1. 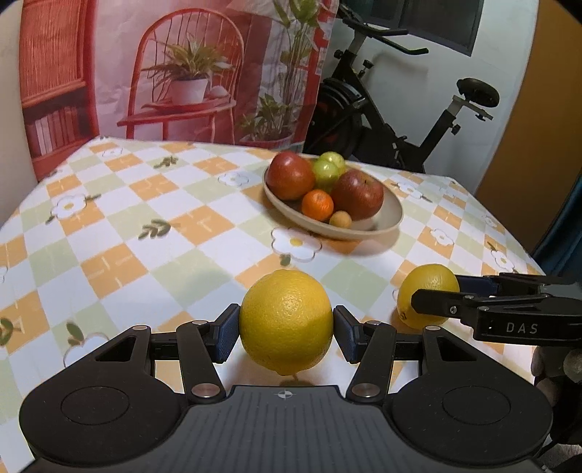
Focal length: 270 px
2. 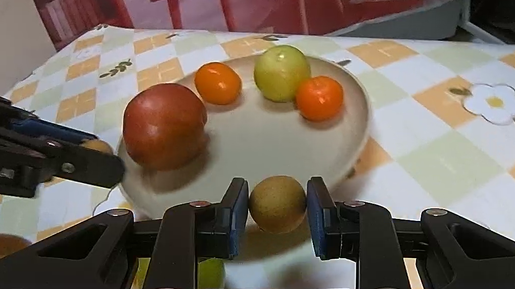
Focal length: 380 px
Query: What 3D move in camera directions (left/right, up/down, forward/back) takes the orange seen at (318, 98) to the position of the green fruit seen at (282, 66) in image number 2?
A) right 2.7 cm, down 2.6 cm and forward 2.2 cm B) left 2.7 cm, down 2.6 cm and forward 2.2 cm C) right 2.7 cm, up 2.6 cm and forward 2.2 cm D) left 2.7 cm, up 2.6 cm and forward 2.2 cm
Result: D
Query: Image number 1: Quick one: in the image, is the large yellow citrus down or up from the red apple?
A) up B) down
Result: B
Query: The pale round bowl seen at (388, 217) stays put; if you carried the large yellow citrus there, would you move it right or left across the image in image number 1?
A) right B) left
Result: A
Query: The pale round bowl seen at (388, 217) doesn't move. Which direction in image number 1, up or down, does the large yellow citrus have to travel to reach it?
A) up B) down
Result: A
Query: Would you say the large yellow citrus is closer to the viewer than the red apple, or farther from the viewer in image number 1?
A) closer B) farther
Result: A
